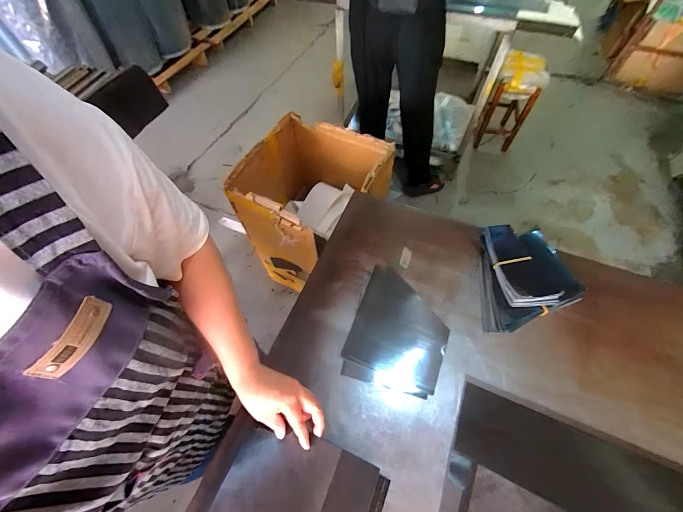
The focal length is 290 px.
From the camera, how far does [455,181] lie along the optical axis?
5.795 feet

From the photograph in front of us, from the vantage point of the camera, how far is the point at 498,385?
18.88 inches

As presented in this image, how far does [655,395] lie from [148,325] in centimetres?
72.9

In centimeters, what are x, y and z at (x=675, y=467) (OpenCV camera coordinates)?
(48.7, 30.8, 42.4)

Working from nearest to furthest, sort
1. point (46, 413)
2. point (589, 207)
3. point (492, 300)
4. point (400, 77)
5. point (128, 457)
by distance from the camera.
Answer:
1. point (46, 413)
2. point (128, 457)
3. point (492, 300)
4. point (400, 77)
5. point (589, 207)

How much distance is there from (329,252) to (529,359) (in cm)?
41.1

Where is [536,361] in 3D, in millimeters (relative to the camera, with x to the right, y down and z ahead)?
(333, 181, 497)

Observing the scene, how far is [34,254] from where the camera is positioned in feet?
0.56

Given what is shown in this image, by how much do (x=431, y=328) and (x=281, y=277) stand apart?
94.9 cm

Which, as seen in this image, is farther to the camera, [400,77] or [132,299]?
[400,77]

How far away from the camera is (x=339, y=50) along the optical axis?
1.52 m

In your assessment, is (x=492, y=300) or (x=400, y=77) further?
(x=400, y=77)

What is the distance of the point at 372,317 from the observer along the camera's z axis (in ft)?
1.79

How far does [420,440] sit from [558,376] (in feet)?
0.85

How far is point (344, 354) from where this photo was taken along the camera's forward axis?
511 mm

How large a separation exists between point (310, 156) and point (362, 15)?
0.61m

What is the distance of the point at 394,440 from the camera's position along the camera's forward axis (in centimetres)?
44.7

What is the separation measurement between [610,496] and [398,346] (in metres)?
0.35

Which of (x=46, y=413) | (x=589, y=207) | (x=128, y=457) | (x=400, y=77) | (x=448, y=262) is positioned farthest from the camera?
(x=589, y=207)

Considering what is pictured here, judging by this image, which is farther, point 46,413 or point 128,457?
point 128,457

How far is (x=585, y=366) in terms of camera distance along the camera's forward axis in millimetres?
498

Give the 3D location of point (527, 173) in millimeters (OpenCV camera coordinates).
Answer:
(1155, -510, 1805)

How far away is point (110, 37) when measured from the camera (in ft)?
5.67
